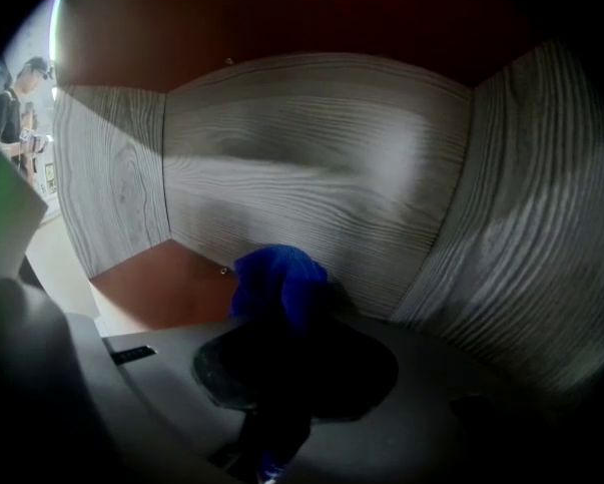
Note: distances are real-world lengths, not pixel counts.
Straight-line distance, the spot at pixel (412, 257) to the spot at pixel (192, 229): 22.6 cm.
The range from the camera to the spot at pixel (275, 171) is 10.5 cm.
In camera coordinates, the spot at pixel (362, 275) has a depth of 11.1 cm.
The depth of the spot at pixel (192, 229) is 16.5 cm.
